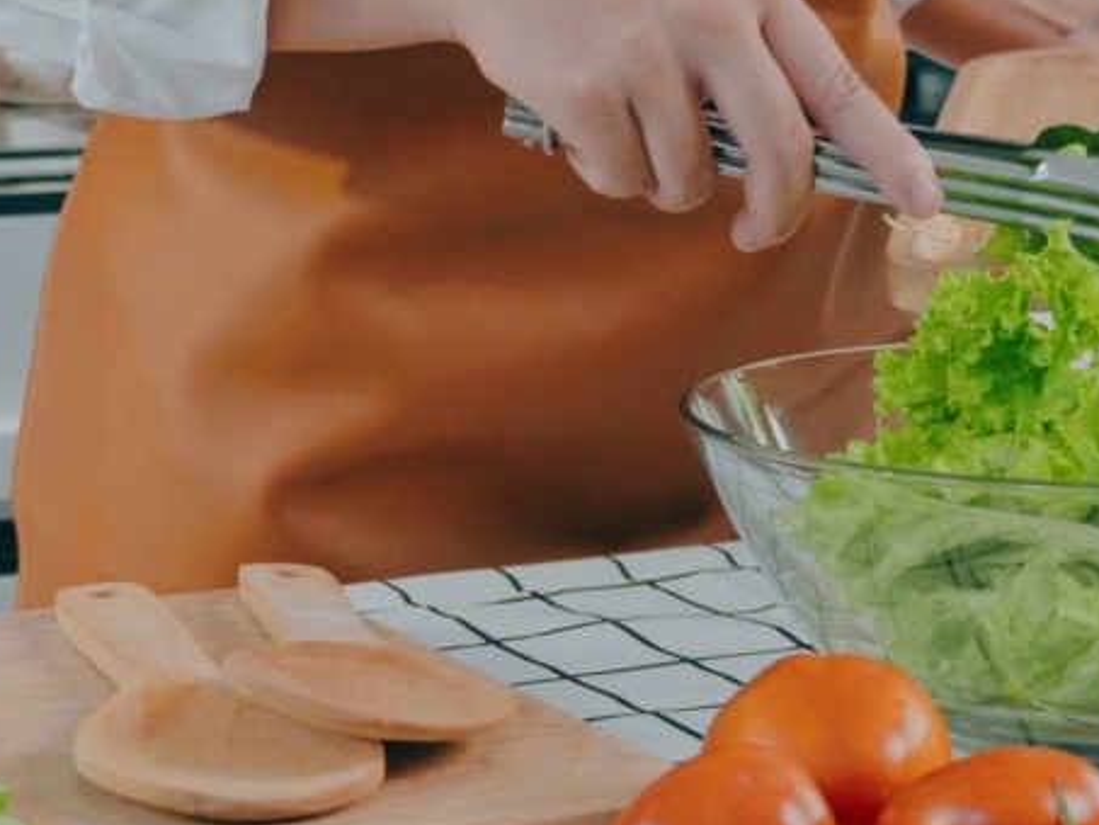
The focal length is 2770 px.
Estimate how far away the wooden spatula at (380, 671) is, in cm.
86.0
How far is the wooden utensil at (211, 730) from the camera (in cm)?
83.2
